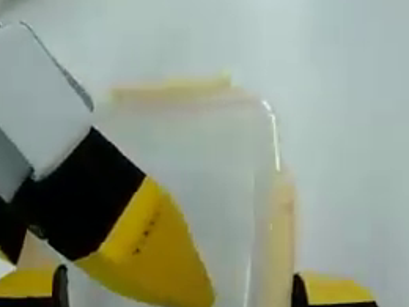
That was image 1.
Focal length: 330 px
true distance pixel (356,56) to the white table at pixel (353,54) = 0.3 cm
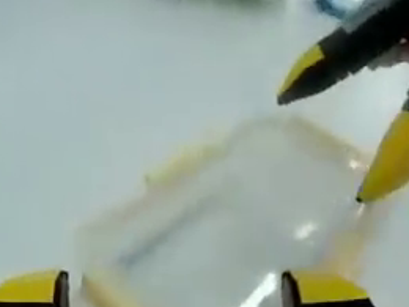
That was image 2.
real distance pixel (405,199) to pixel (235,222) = 18.4 cm
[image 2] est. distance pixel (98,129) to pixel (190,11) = 35.3 cm
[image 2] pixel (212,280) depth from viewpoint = 21.6 cm
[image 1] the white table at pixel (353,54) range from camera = 24.7 cm
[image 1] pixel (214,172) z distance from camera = 22.1 cm
